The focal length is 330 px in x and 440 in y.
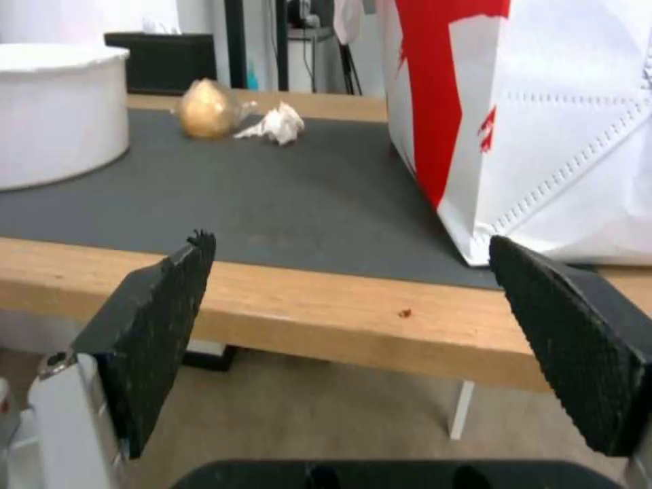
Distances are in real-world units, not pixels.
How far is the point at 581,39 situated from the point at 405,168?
223 mm

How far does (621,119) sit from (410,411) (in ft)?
3.276

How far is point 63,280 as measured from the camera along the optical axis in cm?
25.5

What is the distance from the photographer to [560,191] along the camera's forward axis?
23.7cm

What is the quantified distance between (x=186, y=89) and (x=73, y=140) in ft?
1.392

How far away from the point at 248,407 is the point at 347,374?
0.351m

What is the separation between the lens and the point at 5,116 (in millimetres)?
309

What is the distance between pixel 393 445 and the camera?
99.7 centimetres

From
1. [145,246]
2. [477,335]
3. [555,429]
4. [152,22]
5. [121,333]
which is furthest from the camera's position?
[555,429]

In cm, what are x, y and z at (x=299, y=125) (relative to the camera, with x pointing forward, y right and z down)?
(51.0, -4.4, -13.4)

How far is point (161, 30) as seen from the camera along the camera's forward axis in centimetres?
75.2

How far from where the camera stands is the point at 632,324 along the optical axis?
77mm

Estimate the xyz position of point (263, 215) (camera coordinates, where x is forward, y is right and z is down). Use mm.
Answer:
(319, -62, -19)

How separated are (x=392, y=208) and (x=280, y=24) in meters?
1.313

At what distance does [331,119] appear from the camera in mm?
598

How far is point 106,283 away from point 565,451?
128.2 cm

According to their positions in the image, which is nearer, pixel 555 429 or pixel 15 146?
pixel 15 146

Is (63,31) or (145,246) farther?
(63,31)

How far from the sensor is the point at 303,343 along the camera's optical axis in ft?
0.716

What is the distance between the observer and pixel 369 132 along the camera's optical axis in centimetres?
54.0

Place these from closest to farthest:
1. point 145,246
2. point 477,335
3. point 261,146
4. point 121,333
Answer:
1. point 121,333
2. point 477,335
3. point 145,246
4. point 261,146

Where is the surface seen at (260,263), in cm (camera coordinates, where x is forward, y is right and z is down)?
(25.9, -5.3, 1.3)
